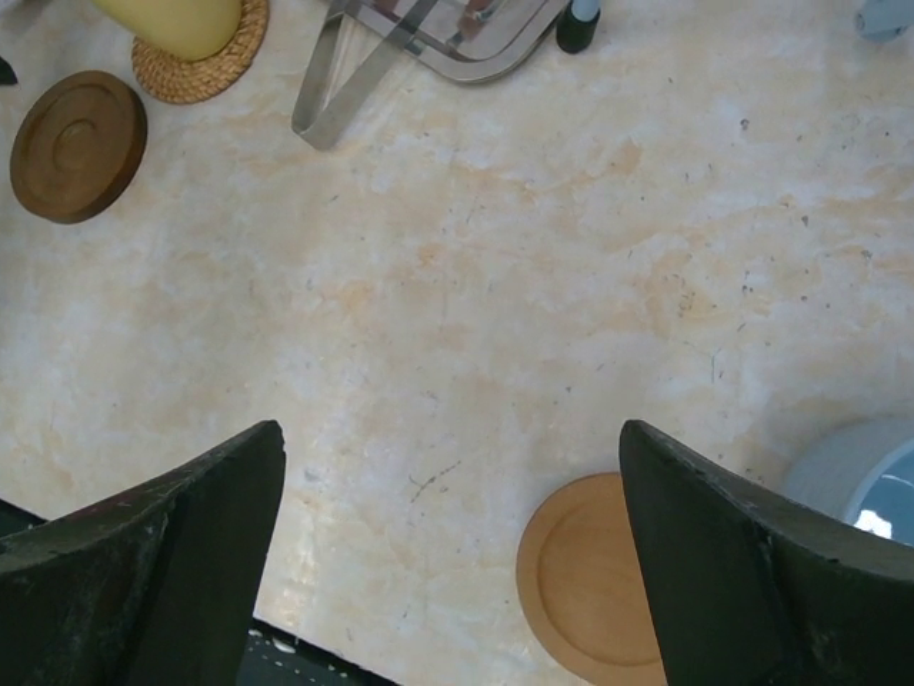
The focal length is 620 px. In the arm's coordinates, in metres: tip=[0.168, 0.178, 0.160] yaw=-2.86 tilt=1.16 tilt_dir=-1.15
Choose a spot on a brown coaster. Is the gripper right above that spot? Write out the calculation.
Brown coaster: at (82, 135)
Where the gripper would land: (555, 472)
Gap right in the image ~ -0.317 m
Gap up in the image ~ 0.232 m
Image right, in the arm's axes = (cos(yaw), sin(yaw)) = (cos(-2.86), sin(-2.86)) = (-0.961, -0.278)
Image up, in the arm's axes = (-sin(yaw), cos(yaw)) = (0.278, -0.961)
Move = gap right * image right + gap up * image up = -0.317 * (-0.961, -0.278) + 0.232 * (0.278, -0.961) = (0.369, -0.135) m
Target = tip + move = (0.168, 0.178) + (0.369, -0.135) = (0.537, 0.043) m
Distance to move = sqrt(0.369**2 + (-0.135)**2) = 0.393 m
Lined up (within 0.02 m)? 0.393 >= 0.02, so no
